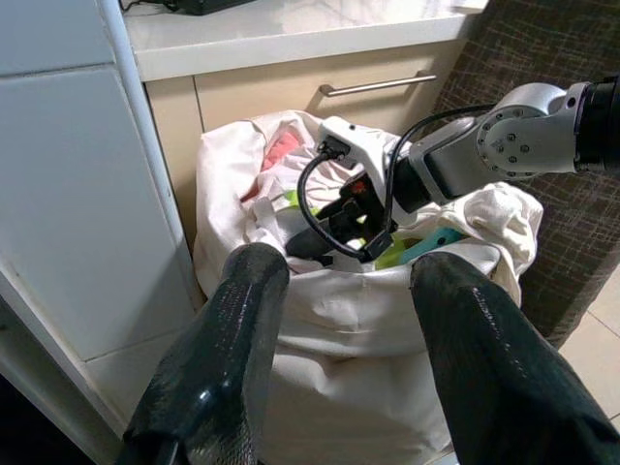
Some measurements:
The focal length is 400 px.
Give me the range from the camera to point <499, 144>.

278 millimetres

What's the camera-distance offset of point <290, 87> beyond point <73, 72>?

344 millimetres

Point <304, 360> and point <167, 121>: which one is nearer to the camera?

point <304, 360>

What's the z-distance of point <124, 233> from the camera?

312 millimetres

